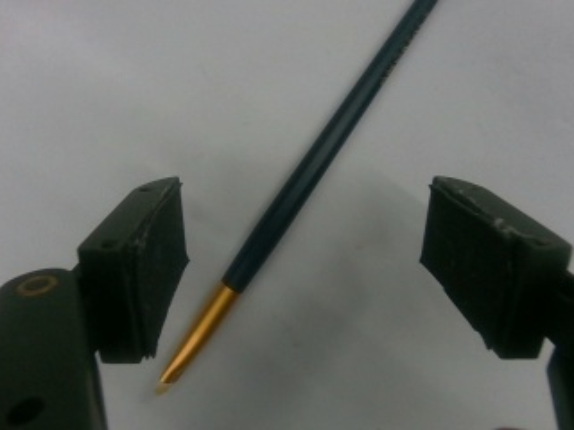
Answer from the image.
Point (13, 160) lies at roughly 11.4 cm from the camera.
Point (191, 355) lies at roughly 12.2 cm from the camera.
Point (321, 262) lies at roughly 12.1 cm from the camera.
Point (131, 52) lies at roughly 11.2 cm from the camera.
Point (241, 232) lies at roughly 11.9 cm from the camera.
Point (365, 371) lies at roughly 12.5 cm from the camera.
